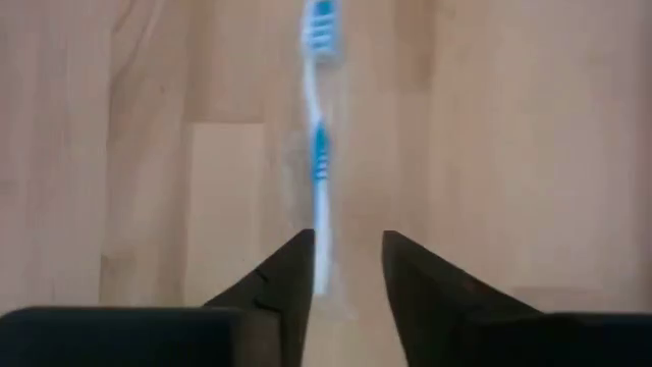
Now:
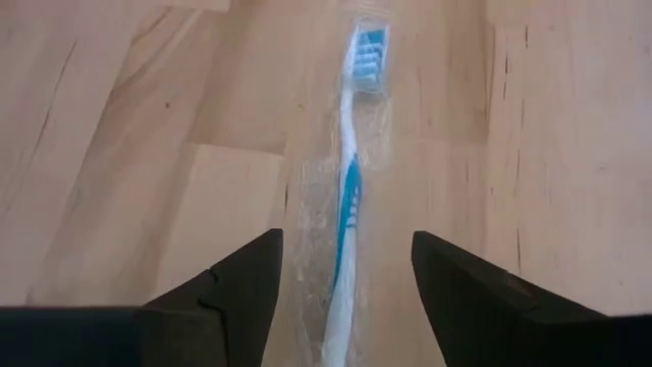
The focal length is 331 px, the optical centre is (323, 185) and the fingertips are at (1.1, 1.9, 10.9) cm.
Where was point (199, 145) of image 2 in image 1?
[194, 124]
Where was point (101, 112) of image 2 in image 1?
[108, 107]
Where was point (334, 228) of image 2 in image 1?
[309, 185]
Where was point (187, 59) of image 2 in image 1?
[167, 42]
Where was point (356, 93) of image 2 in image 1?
[316, 64]
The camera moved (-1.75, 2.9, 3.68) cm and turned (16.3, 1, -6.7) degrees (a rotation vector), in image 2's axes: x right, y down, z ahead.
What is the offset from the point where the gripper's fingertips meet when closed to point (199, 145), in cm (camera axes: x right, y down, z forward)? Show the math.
Same point in image 1: (194, 124)
Lens distortion: small
Corrected for the turn = (194, 124) rotated by (-16.3, -1, 6.7) degrees = (192, 204)
Shift in y = 204 - 145 = 59 px
Pixels from centre = 204 - 185 = 19 px
Depth = (focal length × move down - pixels from centre × move ahead) / shift = (331 × 2.9 - 19 × 3.68) / 59 = (959.9 - 69.92) / 59 = 889.98 / 59 = 15.1 cm
Right of the camera = (x - centre x) × depth / focal length = (199 - 323) × 15.1 / 331 = -5.7 cm
Down from the camera = (y - centre y) × depth / focal length = (145 - 185) × 15.1 / 331 = -1.8 cm
From the fingertips = (right, down, depth) - fingertips = (-5.7, -1.8, 15.1) - (1.1, 1.9, 10.9) = (-6.8, -3.7, 4.2) cm
Would closing now pinch that exact spot? no
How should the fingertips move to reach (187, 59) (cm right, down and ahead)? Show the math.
Same point in image 1: (167, 42)
Lens distortion: small
Corrected for the turn = (167, 42) rotated by (-16.3, -1, 6.7) degrees = (184, 127)
Shift in y = 127 - 59 = 68 px
Pixels from centre = 127 - 185 = -58 px
Depth = (focal length × move down - pixels from centre × move ahead) / shift = (331 × 2.9 - (-58) × 3.68) / 68 = (959.9 - (-213.44)) / 68 = 1173.34 / 68 = 17.3 cm
Right of the camera = (x - centre x) × depth / focal length = (187 - 323) × 17.3 / 331 = -7.1 cm
Down from the camera = (y - centre y) × depth / focal length = (59 - 185) × 17.3 / 331 = -6.6 cm
From the fingertips = (right, down, depth) - fingertips = (-7.1, -6.6, 17.3) - (1.1, 1.9, 10.9) = (-8.2, -8.5, 6.4) cm
Would closing now pinch that exact spot? no
